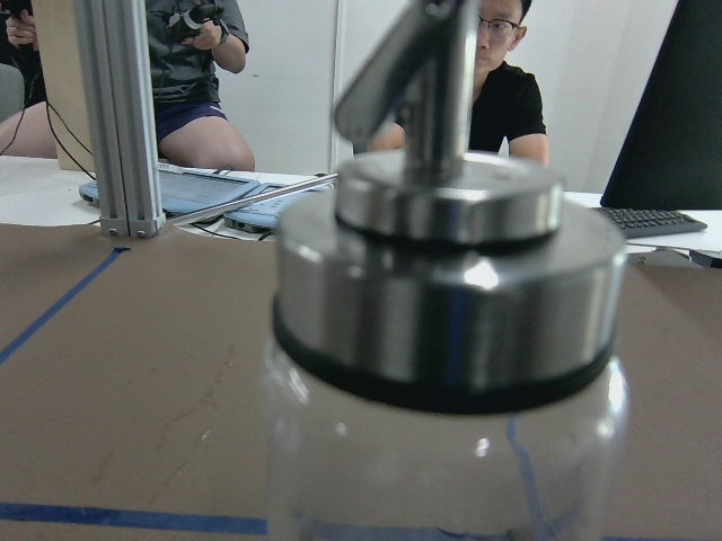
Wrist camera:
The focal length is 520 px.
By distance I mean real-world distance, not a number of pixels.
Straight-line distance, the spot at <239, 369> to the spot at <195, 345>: 51 mm.
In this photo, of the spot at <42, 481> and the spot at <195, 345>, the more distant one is the spot at <195, 345>.
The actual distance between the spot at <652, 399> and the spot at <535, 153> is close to 1003 mm.
